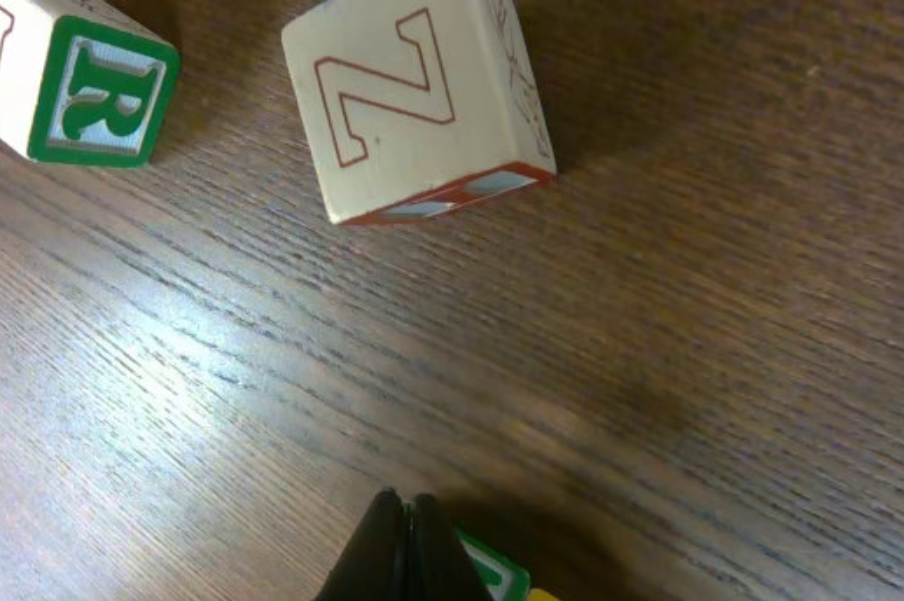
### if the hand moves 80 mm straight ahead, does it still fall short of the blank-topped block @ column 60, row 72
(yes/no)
no

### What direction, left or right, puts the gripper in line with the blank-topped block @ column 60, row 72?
I'm going with left.

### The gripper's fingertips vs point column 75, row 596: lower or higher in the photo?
In the photo, the gripper's fingertips appear higher than point column 75, row 596.

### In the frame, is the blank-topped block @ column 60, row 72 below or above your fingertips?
The blank-topped block @ column 60, row 72 appears above the fingertips in the frame.

